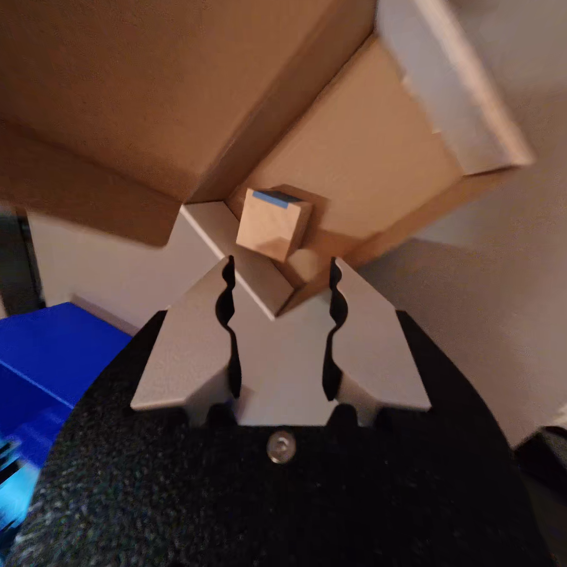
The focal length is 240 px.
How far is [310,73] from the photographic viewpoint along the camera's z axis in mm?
132

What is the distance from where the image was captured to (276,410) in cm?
28.3

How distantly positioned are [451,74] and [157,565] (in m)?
0.18

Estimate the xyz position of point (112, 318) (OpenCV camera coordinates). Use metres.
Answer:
(-0.232, 0.047, 0.323)

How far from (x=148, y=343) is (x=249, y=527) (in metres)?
0.06

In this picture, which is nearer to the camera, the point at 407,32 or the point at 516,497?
the point at 516,497

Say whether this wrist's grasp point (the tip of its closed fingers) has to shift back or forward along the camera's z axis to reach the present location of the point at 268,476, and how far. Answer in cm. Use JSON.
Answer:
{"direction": "back", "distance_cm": 10.7}

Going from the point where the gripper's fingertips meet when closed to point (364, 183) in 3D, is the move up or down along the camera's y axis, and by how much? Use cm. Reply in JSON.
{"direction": "up", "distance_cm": 5.6}

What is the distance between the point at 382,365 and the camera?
7.2cm

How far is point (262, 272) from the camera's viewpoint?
0.19 meters

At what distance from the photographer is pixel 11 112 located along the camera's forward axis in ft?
0.30

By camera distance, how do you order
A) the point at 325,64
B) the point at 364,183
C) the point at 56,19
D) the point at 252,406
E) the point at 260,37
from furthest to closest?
the point at 252,406, the point at 364,183, the point at 325,64, the point at 260,37, the point at 56,19

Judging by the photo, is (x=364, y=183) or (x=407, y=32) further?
(x=364, y=183)

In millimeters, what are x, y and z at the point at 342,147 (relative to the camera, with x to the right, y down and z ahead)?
(41, -94, 164)

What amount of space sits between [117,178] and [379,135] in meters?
0.16

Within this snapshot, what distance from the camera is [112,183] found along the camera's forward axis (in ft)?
0.41

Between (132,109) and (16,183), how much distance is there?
5.5cm

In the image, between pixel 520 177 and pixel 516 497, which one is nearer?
pixel 516 497

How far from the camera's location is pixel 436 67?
110 millimetres

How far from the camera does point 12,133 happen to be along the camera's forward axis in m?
0.10

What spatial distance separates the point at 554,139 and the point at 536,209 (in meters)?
0.04

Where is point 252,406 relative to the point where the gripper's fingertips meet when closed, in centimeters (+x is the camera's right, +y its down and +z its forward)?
(-3.9, 16.7, 14.2)

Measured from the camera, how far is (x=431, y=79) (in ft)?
0.39

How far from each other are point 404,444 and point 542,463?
388mm

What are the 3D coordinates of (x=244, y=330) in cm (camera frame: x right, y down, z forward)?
(-4.2, 5.1, 25.5)

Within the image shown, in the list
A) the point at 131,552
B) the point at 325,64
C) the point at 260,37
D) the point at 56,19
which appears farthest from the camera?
the point at 325,64

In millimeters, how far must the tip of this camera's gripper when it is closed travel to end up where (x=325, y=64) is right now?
113
